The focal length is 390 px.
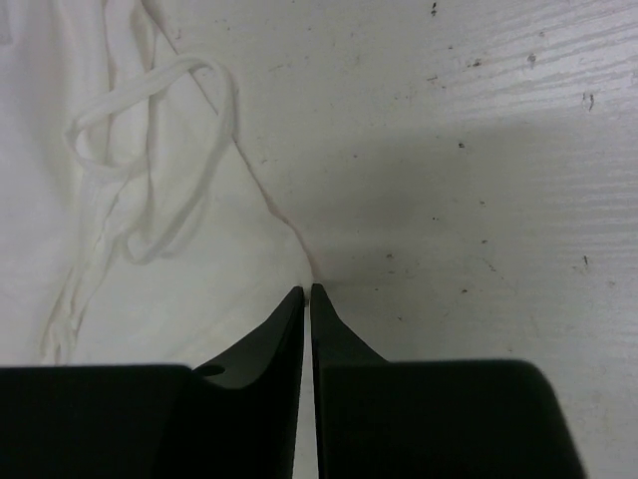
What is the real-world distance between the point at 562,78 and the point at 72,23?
0.611 feet

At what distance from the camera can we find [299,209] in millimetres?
149

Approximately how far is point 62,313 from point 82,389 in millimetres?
230

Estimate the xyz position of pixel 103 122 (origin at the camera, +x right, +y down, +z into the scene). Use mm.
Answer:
(-94, -52, 168)

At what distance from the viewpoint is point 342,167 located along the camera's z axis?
0.452 ft

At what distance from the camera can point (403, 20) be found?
0.118m

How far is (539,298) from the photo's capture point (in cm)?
12.1

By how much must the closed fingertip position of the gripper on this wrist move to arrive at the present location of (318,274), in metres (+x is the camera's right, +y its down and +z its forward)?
(0.004, -0.007, 0.003)

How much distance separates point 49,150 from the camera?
0.181 meters

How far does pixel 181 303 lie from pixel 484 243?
0.441 feet

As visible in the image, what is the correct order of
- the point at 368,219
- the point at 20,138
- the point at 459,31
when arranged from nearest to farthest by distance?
the point at 459,31
the point at 368,219
the point at 20,138

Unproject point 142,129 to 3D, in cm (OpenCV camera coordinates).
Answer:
(-7.5, -4.8, 16.3)

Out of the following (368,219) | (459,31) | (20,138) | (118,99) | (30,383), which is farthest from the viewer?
(20,138)

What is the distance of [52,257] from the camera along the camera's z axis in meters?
0.203

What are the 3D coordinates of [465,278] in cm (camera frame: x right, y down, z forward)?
(4.8, 1.2, 12.9)

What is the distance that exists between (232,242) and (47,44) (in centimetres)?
12.1

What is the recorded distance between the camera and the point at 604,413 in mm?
120

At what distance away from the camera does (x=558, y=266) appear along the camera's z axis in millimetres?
116

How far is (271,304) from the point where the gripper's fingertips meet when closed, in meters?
0.021

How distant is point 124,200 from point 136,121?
3.6cm

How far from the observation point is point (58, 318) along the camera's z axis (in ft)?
0.739

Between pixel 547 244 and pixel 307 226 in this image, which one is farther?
pixel 307 226

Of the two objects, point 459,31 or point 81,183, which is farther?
point 81,183

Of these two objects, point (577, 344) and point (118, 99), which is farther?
point (118, 99)

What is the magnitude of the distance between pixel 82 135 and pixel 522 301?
0.190 meters

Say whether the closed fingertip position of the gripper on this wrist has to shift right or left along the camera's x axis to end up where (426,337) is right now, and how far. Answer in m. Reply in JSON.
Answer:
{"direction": "right", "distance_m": 0.043}

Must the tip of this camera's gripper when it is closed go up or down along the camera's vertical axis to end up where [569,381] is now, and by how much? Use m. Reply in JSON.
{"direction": "down", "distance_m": 0.025}
